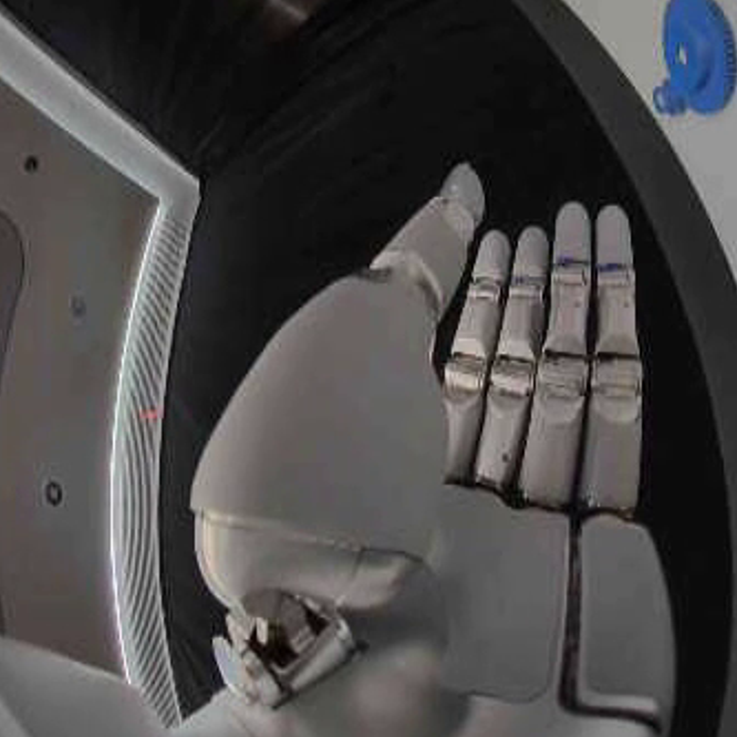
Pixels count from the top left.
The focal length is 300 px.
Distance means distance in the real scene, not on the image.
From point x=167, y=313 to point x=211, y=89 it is 1.13 m.
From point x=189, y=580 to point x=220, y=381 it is 0.94 m.
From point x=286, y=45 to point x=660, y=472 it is 1.72 m.
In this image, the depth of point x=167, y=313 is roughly 1.77 m.
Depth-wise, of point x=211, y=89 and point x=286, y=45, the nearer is point x=286, y=45.
